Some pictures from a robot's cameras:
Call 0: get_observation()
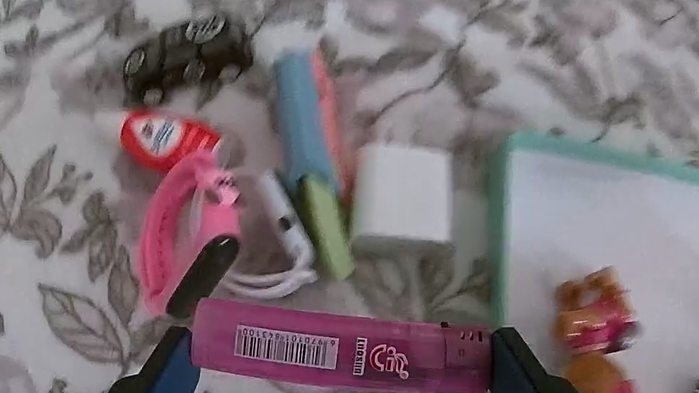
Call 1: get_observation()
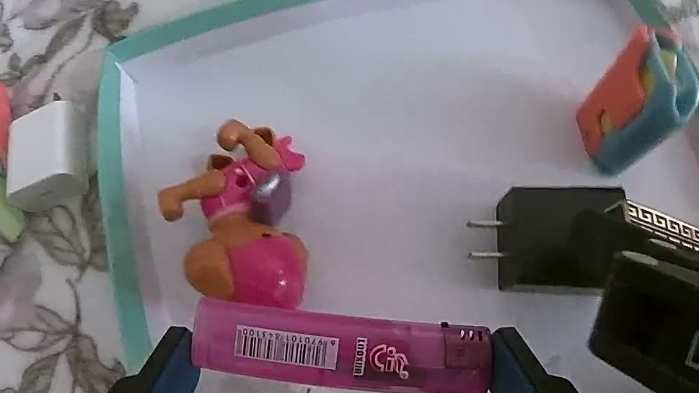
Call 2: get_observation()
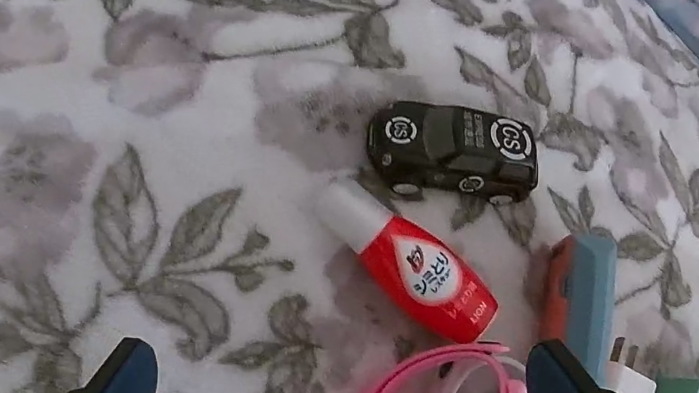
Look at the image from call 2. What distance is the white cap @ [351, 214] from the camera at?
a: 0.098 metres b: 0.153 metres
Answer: b: 0.153 metres
